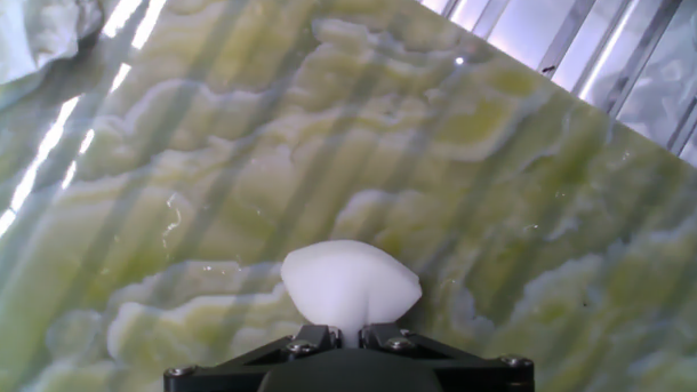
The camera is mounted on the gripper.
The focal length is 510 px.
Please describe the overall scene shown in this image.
The view looks down on a shiny yellow-green surface with pale, cloudy veining and striped reflections. A black gripper reaches in from the bottom edge, with a rounded white object at its tips. Crumpled whitish material appears in the upper left corner, and a pale area with grey stripes is visible in the upper right.
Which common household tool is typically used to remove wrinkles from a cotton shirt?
A clothes iron
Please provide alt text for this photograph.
A black gripper is at a smooth white object above a glossy, marbled surface.
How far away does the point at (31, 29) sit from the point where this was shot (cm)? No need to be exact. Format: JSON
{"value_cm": 26}
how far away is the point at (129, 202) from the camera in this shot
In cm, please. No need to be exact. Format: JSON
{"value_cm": 27}
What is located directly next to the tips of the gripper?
A smooth white object
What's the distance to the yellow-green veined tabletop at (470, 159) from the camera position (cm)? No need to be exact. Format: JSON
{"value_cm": 26}
